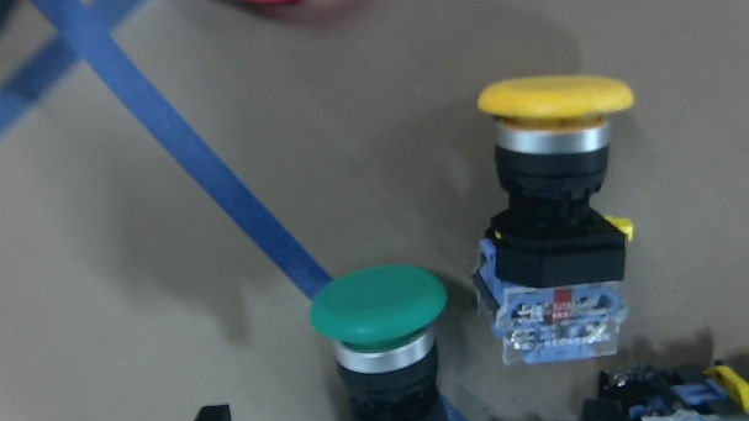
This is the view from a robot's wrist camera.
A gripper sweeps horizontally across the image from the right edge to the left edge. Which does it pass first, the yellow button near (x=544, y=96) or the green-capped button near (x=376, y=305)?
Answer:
the yellow button
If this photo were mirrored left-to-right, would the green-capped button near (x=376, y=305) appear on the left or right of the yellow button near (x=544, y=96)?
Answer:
right
